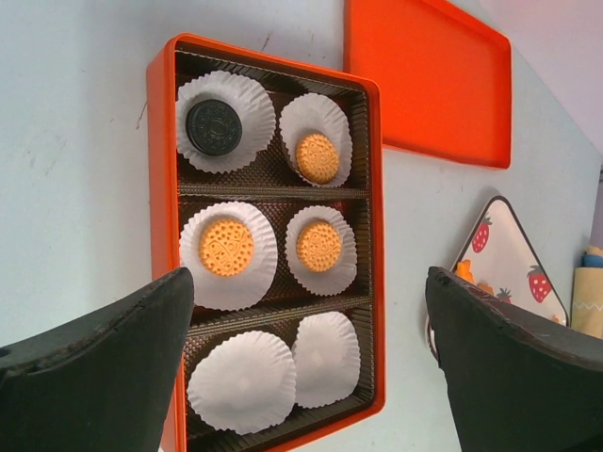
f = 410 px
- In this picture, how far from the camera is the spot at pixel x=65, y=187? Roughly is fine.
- about 11 inches
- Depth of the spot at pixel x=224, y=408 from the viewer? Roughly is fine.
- about 14 inches
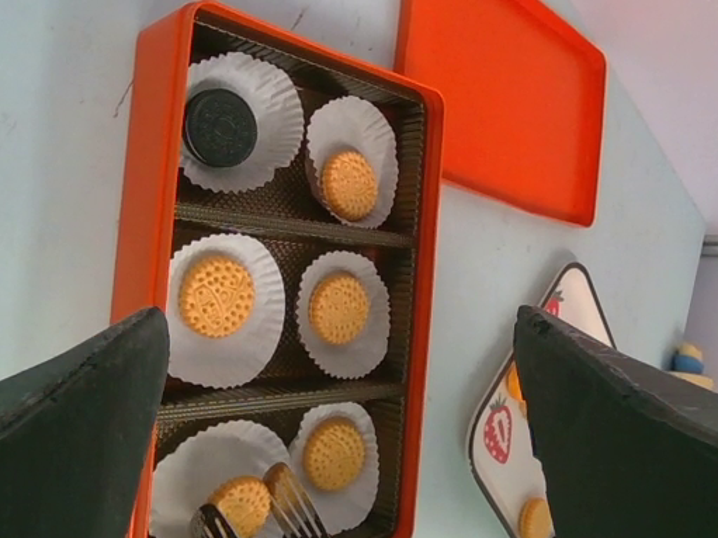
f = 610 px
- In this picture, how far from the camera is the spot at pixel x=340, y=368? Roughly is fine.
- about 16 inches
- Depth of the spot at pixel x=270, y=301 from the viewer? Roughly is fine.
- about 15 inches
